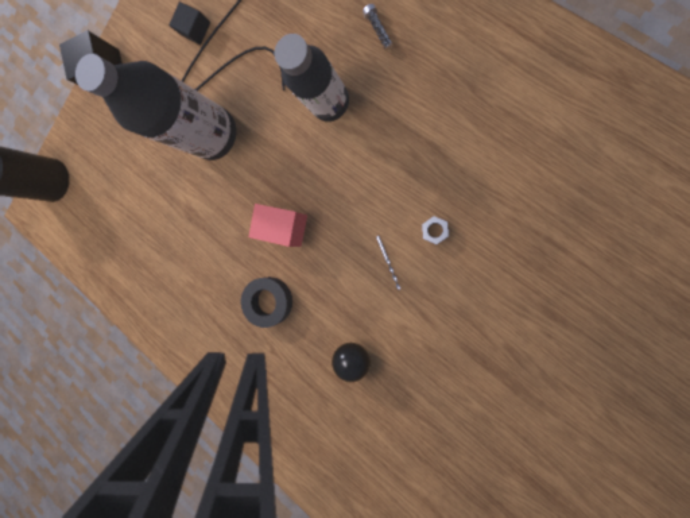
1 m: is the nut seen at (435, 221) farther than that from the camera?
no

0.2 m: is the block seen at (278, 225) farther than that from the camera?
yes

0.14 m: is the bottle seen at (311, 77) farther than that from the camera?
yes

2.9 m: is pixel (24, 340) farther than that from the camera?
no

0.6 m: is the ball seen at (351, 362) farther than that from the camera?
no

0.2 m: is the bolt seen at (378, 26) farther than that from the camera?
yes

